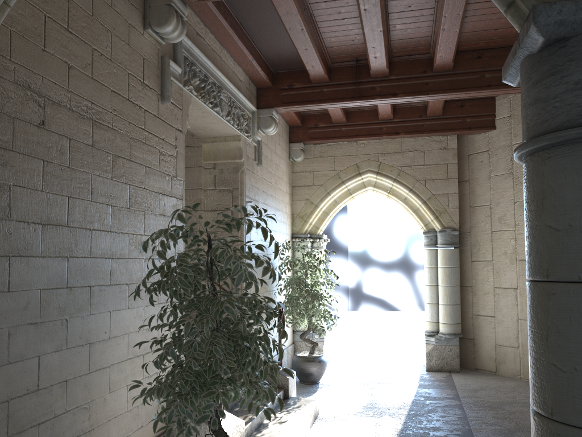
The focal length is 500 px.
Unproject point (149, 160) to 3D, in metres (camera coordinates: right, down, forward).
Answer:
(-0.84, -0.49, 3.00)

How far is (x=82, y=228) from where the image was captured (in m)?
2.36

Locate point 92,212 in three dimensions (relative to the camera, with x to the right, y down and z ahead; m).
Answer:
(-0.96, -0.14, 2.45)

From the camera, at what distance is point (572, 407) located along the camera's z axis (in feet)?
2.67

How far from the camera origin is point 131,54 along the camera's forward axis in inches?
111

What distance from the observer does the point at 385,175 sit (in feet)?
21.3

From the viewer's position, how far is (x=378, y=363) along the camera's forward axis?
6774 mm

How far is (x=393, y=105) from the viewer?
244 inches

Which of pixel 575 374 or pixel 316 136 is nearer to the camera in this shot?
pixel 575 374

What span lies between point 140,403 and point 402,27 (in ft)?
11.7

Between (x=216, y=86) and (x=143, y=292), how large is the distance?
1.95m

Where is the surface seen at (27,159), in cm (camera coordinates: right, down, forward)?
(-106, -33, 203)

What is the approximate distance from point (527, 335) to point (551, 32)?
5.54 m

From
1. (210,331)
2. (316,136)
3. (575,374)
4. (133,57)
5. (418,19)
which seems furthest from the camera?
(316,136)

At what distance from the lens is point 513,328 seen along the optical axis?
19.1ft

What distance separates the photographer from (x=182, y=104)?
3.46m

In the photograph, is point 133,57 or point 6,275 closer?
point 6,275

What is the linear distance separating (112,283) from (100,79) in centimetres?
104

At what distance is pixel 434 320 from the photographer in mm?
6395

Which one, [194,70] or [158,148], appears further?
[194,70]

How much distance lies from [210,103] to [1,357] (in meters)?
2.53

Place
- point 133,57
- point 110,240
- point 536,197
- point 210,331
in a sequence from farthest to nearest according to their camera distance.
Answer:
point 133,57, point 110,240, point 210,331, point 536,197

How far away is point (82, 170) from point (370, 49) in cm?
285
